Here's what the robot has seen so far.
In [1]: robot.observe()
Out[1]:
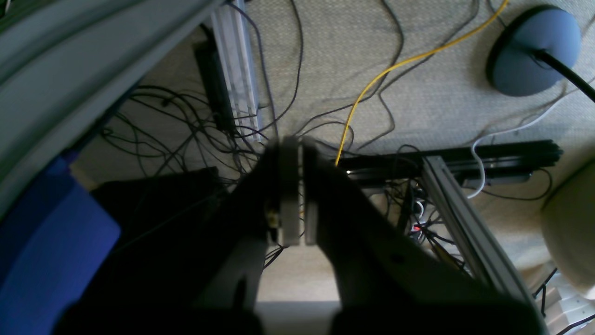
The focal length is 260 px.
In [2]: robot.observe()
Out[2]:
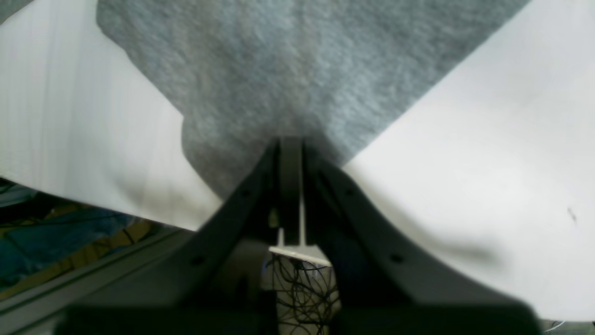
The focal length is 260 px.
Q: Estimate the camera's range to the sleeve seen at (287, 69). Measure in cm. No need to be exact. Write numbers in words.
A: Eleven centimetres.
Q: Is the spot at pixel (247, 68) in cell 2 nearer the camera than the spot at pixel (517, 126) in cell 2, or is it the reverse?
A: The spot at pixel (517, 126) in cell 2.
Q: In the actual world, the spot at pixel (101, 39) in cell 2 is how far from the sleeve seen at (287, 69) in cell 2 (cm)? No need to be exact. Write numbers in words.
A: Twelve centimetres.
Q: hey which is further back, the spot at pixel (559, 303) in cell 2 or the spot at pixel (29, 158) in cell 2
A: The spot at pixel (29, 158) in cell 2.
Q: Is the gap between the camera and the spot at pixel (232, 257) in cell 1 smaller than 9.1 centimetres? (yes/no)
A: Yes.
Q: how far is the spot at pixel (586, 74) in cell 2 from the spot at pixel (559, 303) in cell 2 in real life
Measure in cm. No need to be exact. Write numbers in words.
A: Eight centimetres.
